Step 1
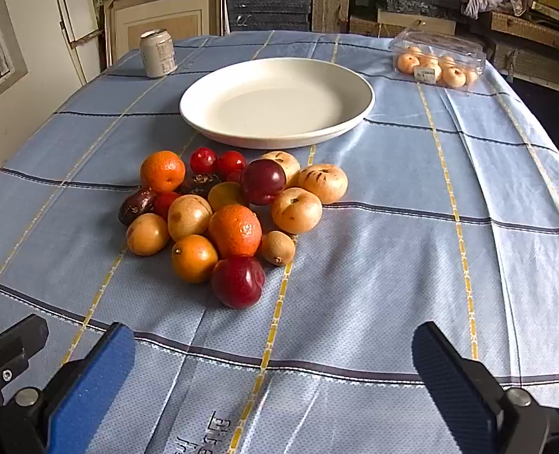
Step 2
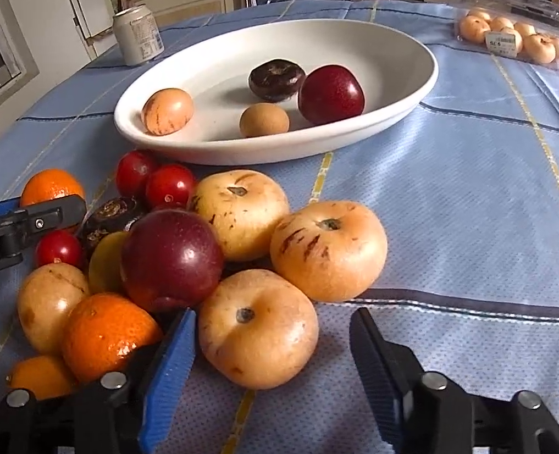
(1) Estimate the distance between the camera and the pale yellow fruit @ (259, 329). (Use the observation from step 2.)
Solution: about 10.6 cm
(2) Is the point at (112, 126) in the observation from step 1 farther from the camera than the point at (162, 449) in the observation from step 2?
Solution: yes
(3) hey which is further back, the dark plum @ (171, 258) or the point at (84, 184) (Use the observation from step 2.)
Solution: the point at (84, 184)
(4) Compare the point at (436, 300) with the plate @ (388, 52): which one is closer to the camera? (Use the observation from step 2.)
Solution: the point at (436, 300)
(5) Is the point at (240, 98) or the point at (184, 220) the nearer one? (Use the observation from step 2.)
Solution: the point at (184, 220)
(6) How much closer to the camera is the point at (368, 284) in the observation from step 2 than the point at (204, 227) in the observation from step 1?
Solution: 15.3 cm
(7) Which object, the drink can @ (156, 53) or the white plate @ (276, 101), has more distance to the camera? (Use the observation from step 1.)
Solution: the drink can
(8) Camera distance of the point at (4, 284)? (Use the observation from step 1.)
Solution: about 27.1 cm
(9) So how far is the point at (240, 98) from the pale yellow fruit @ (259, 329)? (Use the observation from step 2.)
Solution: about 21.6 cm
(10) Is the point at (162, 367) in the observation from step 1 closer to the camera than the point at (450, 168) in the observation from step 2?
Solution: no
